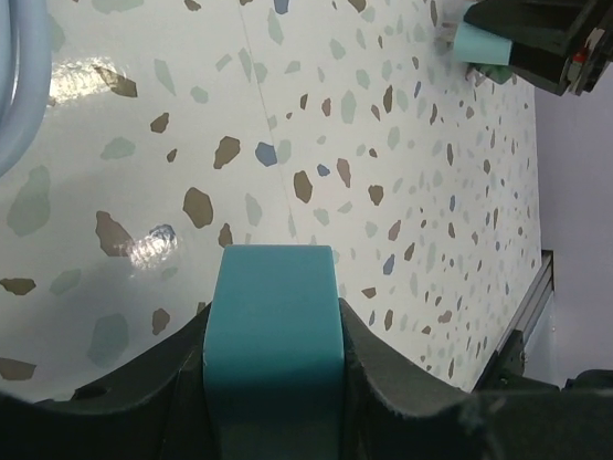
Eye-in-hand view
- Which is at less depth: the surface at [542, 140] or the surface at [240, 428]? Return JSON.
- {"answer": "surface at [240, 428]"}
- Which is at less depth: the surface at [458, 447] or the surface at [76, 56]? Return JSON.
- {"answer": "surface at [458, 447]"}
- Which is at less depth: the surface at [386, 210] or the surface at [287, 89]? Return JSON.
- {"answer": "surface at [287, 89]"}
- Based on this photo, what's the distance between the surface at [458, 447] and the surface at [76, 56], in inches? Return JSON.
- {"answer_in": 6.6}
- Report the point-to-point distance between the surface at [287, 89] and the surface at [542, 140]. Report lengths in inches. Return JSON.
- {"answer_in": 21.3}
- Let me know the depth of the surface at [538, 288]. Report lengths in inches. Return JSON.
- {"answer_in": 26.1}
- What's the as-the-crow-flies distance from the surface at [538, 288] to the surface at [386, 210], in inches? Return JSON.
- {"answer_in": 18.6}
